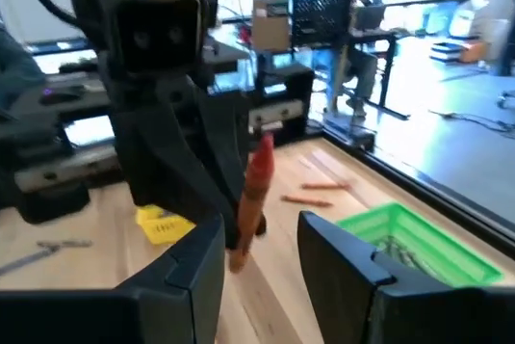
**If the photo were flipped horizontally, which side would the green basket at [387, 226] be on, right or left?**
Left.

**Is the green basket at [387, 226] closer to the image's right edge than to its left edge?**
Yes.

